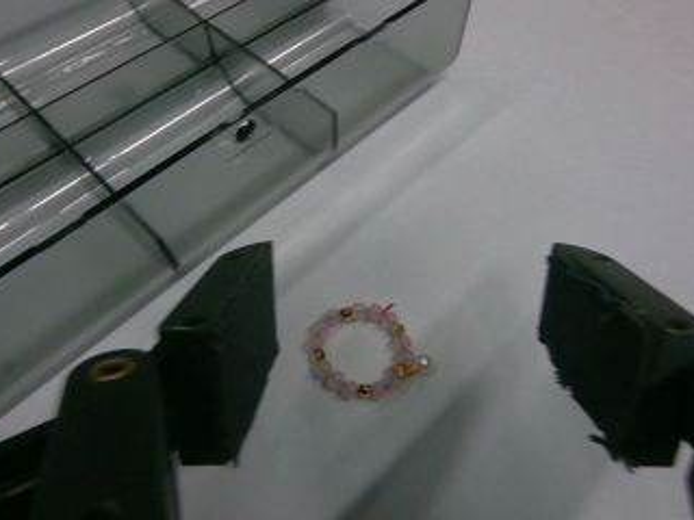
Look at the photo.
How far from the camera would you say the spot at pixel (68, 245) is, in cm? The camera is 9.6 cm from the spot at pixel (68, 245).
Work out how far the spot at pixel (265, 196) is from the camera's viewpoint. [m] Somewhere near 0.141 m.
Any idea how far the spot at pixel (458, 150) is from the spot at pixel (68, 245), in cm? Approximately 12.1 cm.
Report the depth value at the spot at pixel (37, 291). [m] The camera is 0.099 m from the spot at pixel (37, 291).
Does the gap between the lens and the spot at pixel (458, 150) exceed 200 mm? no
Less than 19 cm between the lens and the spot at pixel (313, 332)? yes
